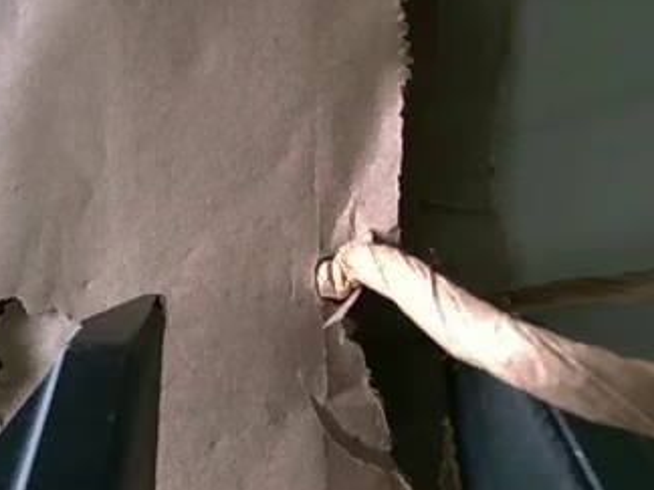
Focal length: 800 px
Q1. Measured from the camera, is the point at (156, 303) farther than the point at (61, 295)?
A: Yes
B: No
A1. B

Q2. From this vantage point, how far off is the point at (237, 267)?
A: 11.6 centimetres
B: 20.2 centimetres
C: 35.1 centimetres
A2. A

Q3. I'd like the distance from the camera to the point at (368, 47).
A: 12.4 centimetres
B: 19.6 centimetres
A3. A

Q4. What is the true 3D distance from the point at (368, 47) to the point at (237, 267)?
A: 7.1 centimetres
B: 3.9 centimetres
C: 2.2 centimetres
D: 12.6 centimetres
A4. B

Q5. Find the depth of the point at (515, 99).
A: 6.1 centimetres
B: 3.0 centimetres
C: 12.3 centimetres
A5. C

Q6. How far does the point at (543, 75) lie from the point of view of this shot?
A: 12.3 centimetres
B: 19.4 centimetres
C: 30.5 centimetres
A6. A

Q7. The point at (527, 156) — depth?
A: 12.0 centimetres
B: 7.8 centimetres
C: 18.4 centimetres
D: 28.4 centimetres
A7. A

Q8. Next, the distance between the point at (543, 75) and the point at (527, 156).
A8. 1.3 centimetres

